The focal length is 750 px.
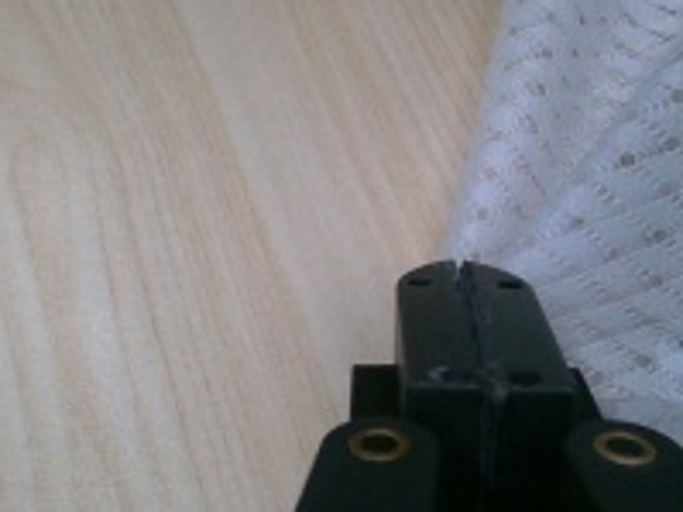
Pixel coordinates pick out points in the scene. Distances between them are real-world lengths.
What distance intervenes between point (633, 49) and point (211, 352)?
84 mm

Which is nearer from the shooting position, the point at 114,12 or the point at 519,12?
the point at 519,12

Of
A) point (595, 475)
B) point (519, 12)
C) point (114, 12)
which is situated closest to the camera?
point (595, 475)

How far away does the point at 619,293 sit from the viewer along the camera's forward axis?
0.309 feet

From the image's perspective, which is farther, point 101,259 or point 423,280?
point 101,259

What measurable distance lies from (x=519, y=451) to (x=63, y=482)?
0.251ft

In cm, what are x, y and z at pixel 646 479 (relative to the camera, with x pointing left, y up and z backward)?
(-2.6, -1.9, -6.2)

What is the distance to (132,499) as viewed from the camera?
114 mm

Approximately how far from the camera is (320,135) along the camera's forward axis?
13.4 centimetres

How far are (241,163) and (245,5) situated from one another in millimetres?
34

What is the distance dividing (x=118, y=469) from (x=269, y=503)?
0.080ft

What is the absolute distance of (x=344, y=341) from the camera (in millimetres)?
120

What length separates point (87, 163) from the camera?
13.7 centimetres

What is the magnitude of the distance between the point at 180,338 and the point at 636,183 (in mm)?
74

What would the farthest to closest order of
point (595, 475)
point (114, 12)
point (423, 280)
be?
point (114, 12) → point (423, 280) → point (595, 475)

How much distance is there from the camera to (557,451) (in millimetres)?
71

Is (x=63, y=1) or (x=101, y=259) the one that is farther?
(x=63, y=1)

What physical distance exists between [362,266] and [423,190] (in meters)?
0.02

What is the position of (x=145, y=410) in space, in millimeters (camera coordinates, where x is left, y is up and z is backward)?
(31, -24, -119)

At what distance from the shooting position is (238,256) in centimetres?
12.7

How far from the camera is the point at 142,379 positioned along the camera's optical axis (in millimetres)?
121

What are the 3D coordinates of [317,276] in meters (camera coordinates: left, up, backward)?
(0.004, -0.003, -0.124)

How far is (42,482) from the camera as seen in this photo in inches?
4.60
